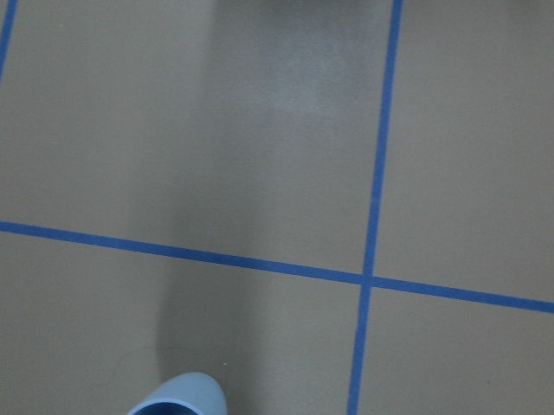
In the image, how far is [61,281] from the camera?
1.284 feet

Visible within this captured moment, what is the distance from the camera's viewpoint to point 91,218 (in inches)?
15.63

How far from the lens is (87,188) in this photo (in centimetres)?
40.0

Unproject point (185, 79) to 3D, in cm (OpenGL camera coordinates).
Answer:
(-9.4, 13.1, -41.0)

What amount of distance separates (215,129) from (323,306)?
20.7cm

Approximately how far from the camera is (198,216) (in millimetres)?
397

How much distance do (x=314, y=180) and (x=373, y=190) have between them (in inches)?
2.35

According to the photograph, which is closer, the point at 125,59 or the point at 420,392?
the point at 420,392

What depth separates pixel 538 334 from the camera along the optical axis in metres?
0.387

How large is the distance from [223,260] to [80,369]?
172 millimetres

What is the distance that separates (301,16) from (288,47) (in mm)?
36

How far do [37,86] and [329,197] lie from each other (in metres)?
0.320

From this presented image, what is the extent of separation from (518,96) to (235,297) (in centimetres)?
35.2

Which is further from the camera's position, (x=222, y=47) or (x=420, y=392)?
(x=222, y=47)

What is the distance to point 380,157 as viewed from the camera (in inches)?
15.84

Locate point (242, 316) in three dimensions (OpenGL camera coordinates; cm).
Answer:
(-3.3, -10.7, -38.9)

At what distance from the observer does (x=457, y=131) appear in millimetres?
404

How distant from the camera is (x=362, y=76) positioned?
1.344 feet

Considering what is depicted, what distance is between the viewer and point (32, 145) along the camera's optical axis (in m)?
0.403

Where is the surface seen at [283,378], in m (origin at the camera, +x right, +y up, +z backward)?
(0.006, -0.166, -0.384)
